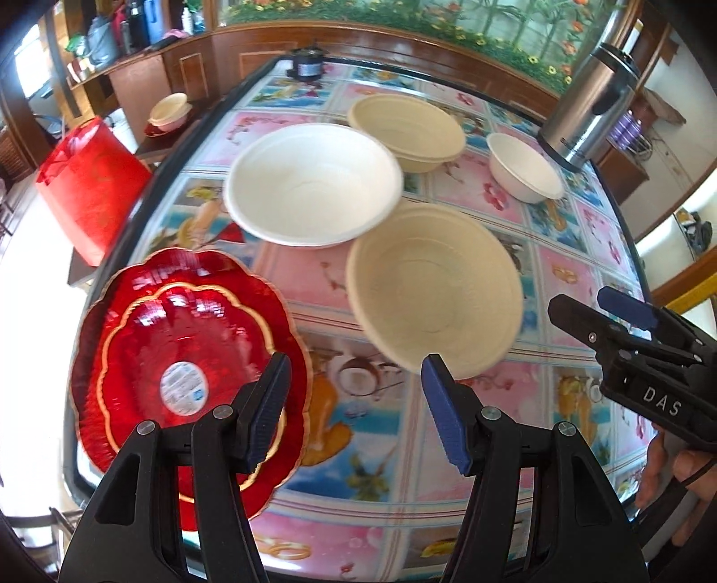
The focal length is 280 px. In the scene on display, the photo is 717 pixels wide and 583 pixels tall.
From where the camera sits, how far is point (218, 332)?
19.0 centimetres

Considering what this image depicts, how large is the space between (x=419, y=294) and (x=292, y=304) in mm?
109

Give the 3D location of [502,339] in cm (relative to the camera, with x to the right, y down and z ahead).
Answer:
(11.0, 3.4, 18.6)

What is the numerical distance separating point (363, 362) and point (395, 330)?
0.037 m

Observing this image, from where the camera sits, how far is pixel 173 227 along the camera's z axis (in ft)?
0.771

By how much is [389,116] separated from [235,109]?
23.5 centimetres

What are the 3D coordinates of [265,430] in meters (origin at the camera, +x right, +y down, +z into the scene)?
(-0.027, 0.041, 0.073)

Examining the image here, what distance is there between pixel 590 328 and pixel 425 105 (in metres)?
0.340

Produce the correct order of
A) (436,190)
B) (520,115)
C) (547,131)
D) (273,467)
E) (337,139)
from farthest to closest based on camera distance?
(520,115), (547,131), (436,190), (337,139), (273,467)

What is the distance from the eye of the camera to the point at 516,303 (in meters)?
0.196

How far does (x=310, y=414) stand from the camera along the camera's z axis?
18.8 centimetres

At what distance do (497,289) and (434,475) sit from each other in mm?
166

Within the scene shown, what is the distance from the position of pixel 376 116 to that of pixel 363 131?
8.5 centimetres

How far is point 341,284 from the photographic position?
0.234m

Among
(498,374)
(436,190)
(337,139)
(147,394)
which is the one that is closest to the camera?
(147,394)

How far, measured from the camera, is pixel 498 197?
30.9 centimetres

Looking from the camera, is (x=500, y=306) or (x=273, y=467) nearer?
(x=273, y=467)

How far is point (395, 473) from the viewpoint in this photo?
17.5 cm

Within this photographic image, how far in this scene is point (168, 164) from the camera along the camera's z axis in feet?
0.878

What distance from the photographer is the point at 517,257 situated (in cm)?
27.3

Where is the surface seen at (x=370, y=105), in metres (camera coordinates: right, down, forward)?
(0.019, -0.240, 0.294)

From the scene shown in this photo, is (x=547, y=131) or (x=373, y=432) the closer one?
(x=373, y=432)

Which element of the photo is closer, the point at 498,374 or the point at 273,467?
the point at 273,467
